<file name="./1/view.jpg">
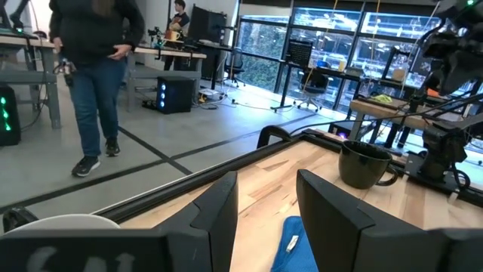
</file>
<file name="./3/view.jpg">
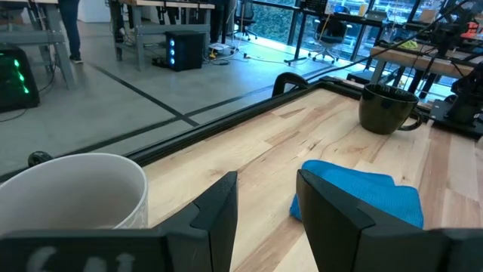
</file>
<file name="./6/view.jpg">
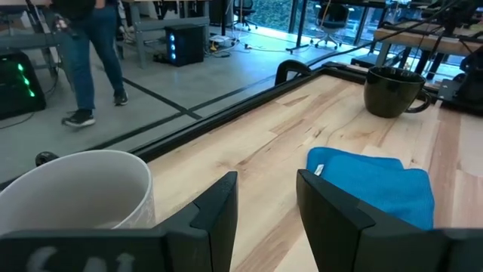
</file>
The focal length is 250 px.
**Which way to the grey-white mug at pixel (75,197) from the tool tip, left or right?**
Left

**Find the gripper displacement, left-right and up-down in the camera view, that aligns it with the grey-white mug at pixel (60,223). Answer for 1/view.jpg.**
Left by 17.5cm and down by 9.0cm

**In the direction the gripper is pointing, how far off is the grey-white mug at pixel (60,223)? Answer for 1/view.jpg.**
8.1cm

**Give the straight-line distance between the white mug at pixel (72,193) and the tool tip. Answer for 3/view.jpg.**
20.1cm

